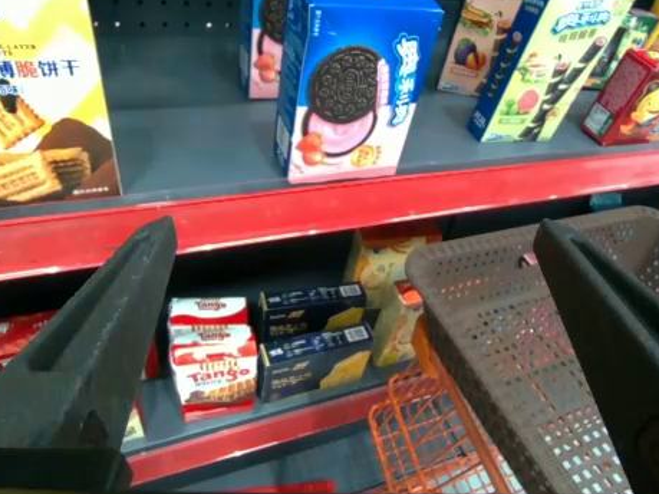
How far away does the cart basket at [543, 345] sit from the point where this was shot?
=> The estimated depth of the cart basket at [543, 345] from the camera is 54.5 cm.
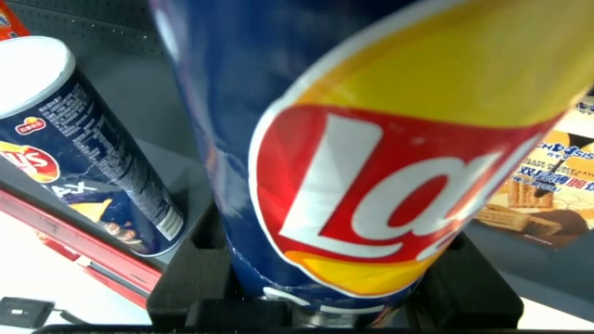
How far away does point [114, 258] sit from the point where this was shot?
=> The estimated depth of point [114, 258] from the camera is 35.2 cm.
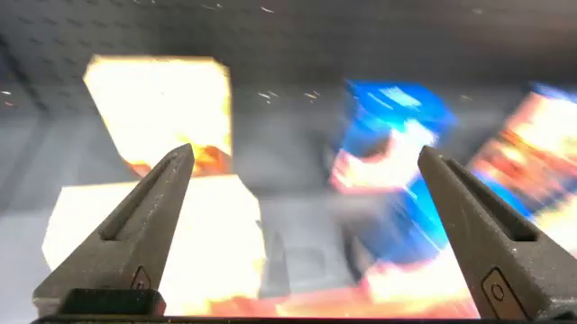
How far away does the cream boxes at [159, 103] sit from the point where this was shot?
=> The estimated depth of the cream boxes at [159, 103] from the camera is 29.5 cm.
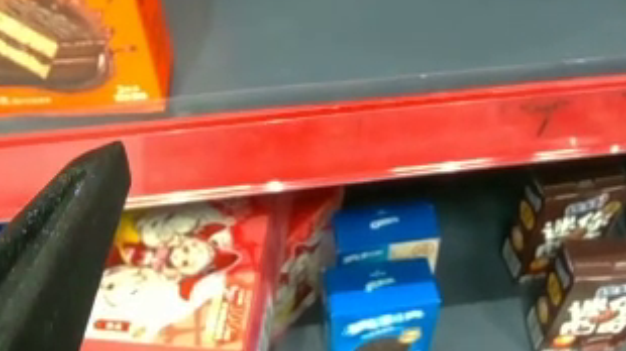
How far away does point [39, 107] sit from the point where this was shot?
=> The estimated depth of point [39, 107] from the camera is 30.6 cm.
